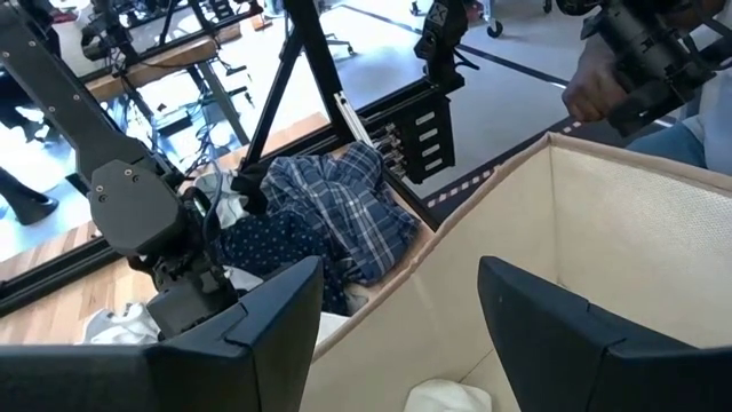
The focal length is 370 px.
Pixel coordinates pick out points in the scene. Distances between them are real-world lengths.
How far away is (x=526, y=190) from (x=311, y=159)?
1.260 ft

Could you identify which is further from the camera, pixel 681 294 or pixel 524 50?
pixel 524 50

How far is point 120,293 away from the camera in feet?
1.949

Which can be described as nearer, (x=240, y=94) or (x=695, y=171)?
(x=695, y=171)

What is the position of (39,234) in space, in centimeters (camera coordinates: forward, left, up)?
(245.3, 220.9, -16.2)

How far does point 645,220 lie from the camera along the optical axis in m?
0.238

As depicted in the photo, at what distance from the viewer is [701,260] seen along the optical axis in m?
0.223

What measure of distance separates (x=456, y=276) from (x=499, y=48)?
9.441ft

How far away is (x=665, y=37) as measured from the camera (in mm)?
301

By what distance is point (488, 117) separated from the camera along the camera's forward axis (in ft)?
7.058

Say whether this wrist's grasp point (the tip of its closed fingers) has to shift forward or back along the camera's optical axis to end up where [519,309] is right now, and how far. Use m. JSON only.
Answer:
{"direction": "back", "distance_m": 0.027}

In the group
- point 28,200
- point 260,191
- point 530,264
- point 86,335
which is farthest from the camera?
point 28,200

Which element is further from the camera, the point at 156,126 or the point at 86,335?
the point at 156,126

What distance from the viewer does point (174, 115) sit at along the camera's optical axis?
8.769 ft

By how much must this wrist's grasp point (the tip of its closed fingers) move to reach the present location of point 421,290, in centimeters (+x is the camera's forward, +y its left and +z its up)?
(13.3, -2.4, -3.3)

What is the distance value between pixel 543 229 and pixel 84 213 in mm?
3035

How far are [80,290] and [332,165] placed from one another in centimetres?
48.6

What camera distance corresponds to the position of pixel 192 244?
1.047 feet

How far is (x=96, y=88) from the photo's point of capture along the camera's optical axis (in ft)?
5.138

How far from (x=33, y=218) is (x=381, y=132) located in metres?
3.046

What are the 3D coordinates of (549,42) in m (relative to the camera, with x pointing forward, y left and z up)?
(2.590, -1.268, 1.175)

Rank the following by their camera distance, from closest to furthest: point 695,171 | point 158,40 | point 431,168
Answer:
point 695,171 → point 431,168 → point 158,40

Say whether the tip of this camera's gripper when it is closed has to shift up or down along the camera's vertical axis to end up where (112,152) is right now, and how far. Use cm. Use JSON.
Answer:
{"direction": "up", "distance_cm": 7.0}

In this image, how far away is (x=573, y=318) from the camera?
0.221 feet

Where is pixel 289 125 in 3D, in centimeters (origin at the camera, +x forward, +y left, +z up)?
(81.6, 17.5, 18.6)

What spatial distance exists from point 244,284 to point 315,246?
0.095m

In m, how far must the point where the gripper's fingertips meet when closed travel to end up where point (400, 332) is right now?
0.156
